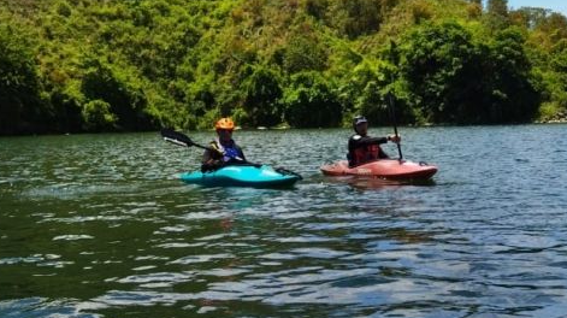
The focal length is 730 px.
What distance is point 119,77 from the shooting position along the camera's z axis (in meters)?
78.0

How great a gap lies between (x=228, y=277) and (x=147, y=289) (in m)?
1.07

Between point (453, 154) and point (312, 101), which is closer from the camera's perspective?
point (453, 154)

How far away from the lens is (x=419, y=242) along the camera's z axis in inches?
454

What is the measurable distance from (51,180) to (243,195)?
7.96 metres

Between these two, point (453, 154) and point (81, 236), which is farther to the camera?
point (453, 154)

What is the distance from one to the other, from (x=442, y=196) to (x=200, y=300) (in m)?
9.80

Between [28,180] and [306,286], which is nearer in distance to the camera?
[306,286]

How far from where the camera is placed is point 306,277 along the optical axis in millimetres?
9328

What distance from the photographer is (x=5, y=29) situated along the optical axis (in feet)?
246

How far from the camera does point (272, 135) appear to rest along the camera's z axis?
194 feet

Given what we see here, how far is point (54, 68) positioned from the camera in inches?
3056

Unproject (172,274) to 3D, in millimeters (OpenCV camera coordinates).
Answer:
(-1460, 1518, 9799)

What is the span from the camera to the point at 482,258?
1020 centimetres

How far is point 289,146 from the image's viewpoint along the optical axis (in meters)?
41.8

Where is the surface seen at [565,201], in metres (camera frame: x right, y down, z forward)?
(6.22, 0.94, 15.82)

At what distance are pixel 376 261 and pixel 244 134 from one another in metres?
54.1

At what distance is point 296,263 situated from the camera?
1029 cm

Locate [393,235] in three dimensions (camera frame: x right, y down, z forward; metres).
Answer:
(1.85, 1.28, 12.24)

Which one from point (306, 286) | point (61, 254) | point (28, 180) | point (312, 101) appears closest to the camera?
point (306, 286)

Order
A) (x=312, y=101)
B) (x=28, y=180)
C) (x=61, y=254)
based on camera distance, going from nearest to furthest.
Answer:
(x=61, y=254), (x=28, y=180), (x=312, y=101)

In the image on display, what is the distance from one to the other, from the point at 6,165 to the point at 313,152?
13879 mm

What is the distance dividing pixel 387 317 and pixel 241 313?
1.53m
